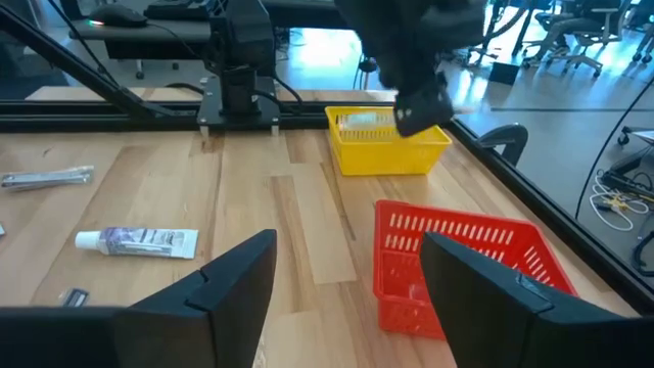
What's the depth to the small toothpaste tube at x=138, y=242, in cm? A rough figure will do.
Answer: 30 cm.
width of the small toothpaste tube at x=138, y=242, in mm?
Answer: 26 mm.
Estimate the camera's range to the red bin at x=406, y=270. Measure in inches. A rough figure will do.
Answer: 13 in.
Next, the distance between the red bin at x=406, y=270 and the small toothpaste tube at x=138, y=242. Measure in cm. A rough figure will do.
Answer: 25 cm.
